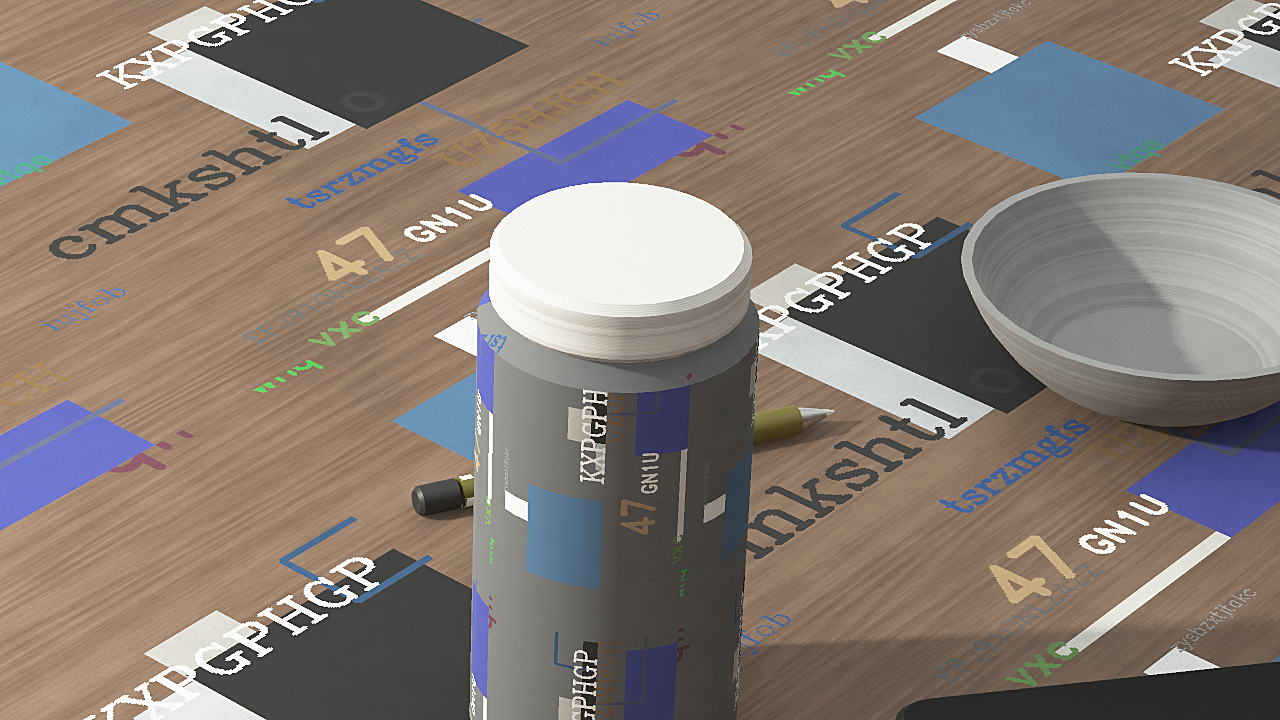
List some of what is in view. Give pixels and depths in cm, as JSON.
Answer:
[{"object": "bowl", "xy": [1136, 293], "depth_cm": 121.1}]

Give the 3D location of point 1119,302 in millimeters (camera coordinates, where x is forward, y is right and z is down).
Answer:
(1209, 135, -16)

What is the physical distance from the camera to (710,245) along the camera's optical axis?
96.4 cm

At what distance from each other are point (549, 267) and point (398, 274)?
10.59 inches

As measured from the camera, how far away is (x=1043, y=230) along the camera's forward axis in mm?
1205

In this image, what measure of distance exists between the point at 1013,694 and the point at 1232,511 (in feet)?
0.385

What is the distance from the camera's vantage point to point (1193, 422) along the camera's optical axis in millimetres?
1146

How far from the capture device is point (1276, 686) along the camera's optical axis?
3.435ft

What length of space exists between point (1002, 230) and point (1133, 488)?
0.096m

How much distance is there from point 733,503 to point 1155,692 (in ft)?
0.427

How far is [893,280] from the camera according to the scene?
122.5cm

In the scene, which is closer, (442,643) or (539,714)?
(539,714)

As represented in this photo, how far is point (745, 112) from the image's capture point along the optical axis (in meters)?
1.309

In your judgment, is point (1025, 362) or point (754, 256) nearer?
point (1025, 362)

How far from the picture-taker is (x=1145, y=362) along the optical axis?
3.883 ft

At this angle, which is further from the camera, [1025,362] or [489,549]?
[1025,362]

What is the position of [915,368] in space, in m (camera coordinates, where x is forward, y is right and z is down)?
(1.184, 0.076, 0.002)

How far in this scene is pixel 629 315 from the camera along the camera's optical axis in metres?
0.940
